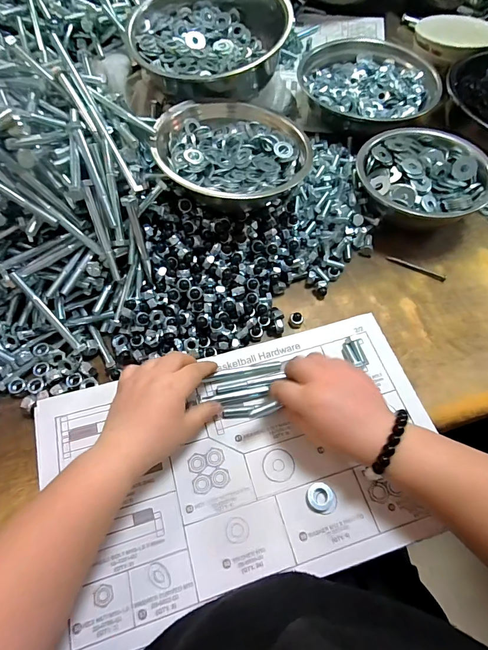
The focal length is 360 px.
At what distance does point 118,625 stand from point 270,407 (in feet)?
0.687

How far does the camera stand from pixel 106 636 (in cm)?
27.7

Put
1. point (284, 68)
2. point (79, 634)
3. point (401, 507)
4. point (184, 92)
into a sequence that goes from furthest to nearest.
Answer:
point (284, 68)
point (184, 92)
point (401, 507)
point (79, 634)

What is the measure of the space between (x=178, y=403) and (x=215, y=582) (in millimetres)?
153

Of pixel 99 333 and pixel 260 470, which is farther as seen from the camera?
pixel 99 333

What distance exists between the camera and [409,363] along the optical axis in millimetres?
414

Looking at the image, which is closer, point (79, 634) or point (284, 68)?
point (79, 634)

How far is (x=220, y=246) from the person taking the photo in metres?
0.422

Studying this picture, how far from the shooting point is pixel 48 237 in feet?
1.373

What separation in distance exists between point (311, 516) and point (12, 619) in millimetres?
230

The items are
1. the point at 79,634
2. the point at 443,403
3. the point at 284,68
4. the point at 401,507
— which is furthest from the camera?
the point at 284,68

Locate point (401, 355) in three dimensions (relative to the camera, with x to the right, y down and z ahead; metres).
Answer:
(0.186, 0.037, 0.420)

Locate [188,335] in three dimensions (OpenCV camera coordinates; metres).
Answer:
(-0.064, 0.013, 0.411)

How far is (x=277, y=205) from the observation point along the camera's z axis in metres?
0.452

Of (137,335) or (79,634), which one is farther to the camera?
(137,335)

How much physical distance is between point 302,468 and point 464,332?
0.267m

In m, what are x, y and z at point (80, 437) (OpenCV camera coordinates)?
(-0.162, 0.111, 0.352)

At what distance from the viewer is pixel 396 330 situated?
0.436 metres

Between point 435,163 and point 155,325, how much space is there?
42.7 cm

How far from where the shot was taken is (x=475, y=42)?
24.26 inches

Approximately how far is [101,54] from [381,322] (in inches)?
22.85

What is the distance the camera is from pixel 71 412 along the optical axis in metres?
0.361

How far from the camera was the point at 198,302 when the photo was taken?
16.03 inches
